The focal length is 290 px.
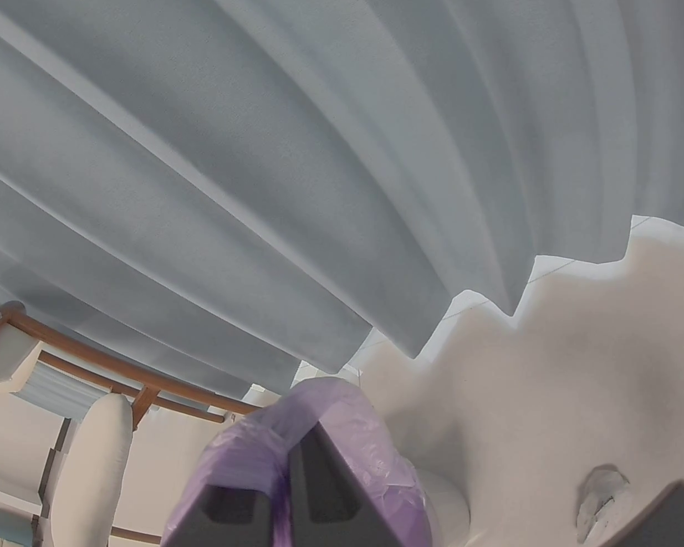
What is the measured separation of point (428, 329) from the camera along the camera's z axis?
570mm

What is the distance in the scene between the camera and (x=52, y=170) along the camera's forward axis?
24.3 cm

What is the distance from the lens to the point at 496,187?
0.332m

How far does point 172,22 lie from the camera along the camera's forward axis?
0.187 m

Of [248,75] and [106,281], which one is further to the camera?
[106,281]

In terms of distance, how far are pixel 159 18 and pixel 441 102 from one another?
276 millimetres

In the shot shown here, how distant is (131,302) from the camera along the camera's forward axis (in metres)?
0.448

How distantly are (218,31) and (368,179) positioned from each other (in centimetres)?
25.1

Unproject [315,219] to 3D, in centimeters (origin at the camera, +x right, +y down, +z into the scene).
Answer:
(-3.0, -6.5, 33.9)

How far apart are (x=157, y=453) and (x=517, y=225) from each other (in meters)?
1.445

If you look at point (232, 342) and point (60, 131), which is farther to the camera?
point (232, 342)

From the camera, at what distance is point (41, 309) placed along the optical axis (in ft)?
1.394

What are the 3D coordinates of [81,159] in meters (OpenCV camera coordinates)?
(-0.334, -0.151, 0.262)

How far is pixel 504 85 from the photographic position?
28.2 cm

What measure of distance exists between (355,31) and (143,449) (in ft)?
5.291

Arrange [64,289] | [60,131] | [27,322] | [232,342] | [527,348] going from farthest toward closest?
[232,342], [527,348], [64,289], [27,322], [60,131]

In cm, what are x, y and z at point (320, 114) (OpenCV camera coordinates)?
(-2.0, -18.3, 30.8)

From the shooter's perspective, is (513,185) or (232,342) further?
(232,342)

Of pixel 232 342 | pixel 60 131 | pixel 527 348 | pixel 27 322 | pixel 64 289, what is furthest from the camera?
pixel 232 342

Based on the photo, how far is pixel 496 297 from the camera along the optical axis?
0.493 meters

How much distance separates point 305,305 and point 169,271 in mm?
259

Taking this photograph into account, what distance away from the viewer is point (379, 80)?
23.3cm

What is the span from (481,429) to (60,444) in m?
4.556
